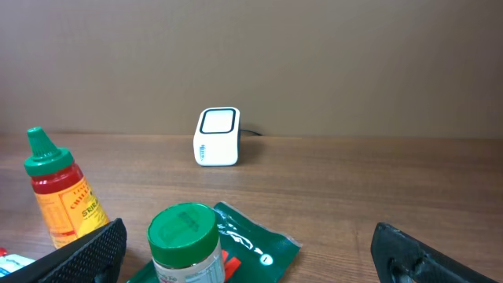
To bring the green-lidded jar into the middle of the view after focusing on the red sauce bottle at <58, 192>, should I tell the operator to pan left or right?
right
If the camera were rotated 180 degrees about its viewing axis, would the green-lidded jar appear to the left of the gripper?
no
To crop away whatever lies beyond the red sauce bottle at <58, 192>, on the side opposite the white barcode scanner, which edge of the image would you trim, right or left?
left
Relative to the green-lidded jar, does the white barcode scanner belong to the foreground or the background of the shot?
the background
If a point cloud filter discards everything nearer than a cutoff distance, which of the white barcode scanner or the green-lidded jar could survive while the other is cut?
the white barcode scanner
